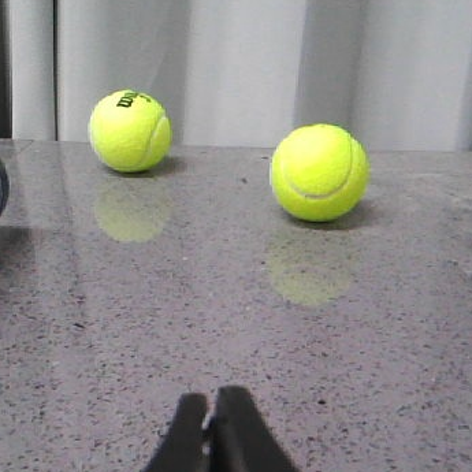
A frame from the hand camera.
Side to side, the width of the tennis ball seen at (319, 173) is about 6.4 cm.
